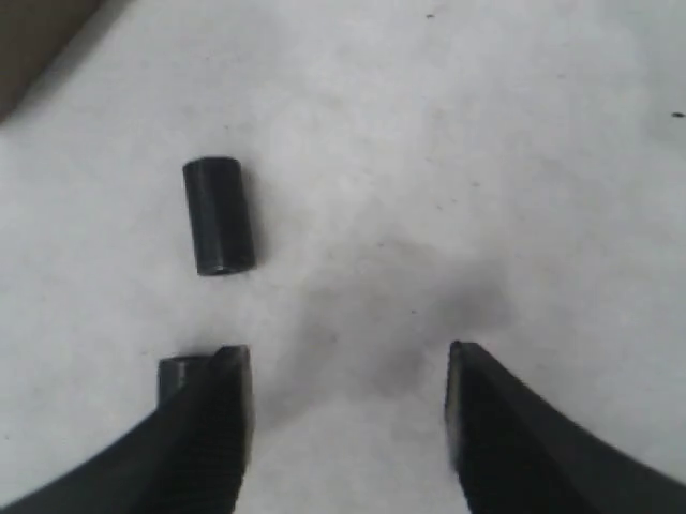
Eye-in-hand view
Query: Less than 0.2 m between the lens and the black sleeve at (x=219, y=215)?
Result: yes
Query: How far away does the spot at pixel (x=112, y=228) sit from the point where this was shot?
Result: 14.5 cm
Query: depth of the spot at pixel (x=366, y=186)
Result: 14.8 cm
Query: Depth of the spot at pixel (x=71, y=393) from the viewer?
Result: 14.3 cm
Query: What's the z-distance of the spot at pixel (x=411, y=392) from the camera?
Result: 14.6 cm
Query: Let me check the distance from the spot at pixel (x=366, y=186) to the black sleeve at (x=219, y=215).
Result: 4.1 cm
